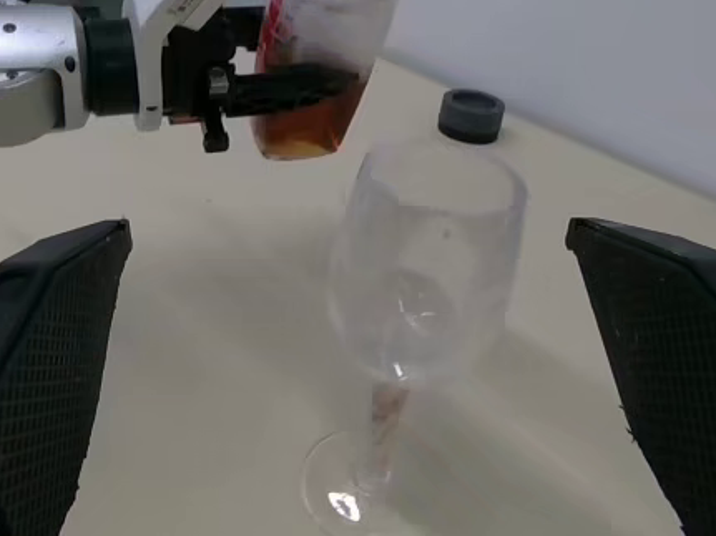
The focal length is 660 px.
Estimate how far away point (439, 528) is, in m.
0.291
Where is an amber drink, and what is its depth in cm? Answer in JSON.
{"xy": [303, 126], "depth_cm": 35.8}
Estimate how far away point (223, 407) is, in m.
0.341
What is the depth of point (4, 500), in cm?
6.2
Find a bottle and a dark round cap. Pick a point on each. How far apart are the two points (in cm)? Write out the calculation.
Bottle: pixel (328, 14), depth ≈ 30.6 cm
Dark round cap: pixel (474, 116), depth ≈ 62.1 cm
Offset in the image plane ≈ 15.9 cm
Depth offset = 62.1 - 30.6 = 31.5 cm
Distance = √(offset in the image plane² + depth offset²) = √(15.9² + 31.5²) = 35.3 cm
